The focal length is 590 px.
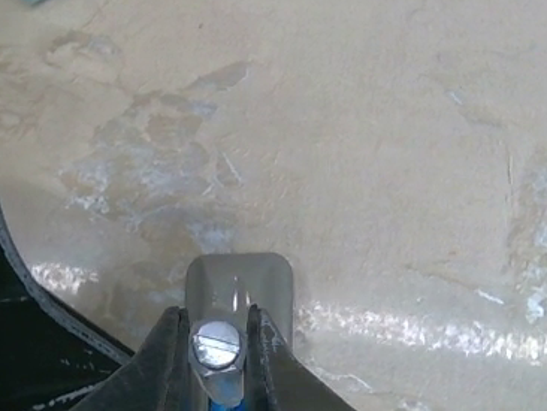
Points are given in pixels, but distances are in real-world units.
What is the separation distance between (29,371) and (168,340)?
0.091 metres

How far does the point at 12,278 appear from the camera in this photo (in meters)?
0.173

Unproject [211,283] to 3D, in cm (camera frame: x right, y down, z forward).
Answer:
(-2.8, 3.5, 25.9)

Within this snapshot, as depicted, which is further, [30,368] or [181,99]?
[181,99]

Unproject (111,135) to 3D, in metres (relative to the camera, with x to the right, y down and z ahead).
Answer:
(-0.087, -0.038, 0.314)

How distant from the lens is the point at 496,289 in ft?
0.871

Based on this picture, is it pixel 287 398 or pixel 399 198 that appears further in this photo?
pixel 399 198

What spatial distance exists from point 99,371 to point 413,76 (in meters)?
0.208

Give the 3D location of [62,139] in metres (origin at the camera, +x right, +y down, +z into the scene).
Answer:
(-0.116, -0.036, 0.316)

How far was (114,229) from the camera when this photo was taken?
0.295m

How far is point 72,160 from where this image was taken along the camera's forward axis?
1.022ft

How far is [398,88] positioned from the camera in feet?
0.996

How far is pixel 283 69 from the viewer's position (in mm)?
315

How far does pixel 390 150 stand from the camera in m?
0.293

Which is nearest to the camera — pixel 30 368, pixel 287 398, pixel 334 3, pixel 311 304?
pixel 287 398

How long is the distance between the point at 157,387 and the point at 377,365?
0.186 meters

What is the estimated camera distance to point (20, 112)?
1.068 ft

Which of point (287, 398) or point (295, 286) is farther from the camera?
point (295, 286)

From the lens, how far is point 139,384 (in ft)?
0.300

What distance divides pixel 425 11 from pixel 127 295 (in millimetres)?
209

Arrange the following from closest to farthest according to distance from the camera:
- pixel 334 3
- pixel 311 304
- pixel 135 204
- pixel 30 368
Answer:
pixel 30 368 → pixel 311 304 → pixel 135 204 → pixel 334 3

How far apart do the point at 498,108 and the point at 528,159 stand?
29 mm

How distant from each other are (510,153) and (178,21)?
0.614ft
